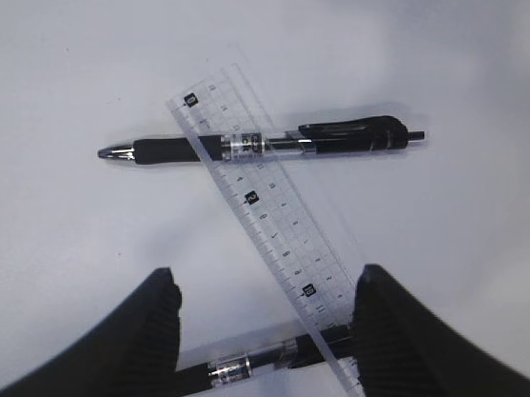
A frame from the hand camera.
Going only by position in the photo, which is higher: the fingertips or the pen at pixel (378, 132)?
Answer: the pen at pixel (378, 132)
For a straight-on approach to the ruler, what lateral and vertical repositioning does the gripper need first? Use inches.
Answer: left 0.7 inches, up 0.8 inches
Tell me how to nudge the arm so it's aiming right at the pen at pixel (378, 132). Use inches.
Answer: right 2.1 inches, up 0.2 inches
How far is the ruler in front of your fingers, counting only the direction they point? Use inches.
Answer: 4.1 inches
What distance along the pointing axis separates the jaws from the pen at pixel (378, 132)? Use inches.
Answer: 4.1 inches
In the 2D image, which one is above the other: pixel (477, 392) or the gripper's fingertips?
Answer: the gripper's fingertips
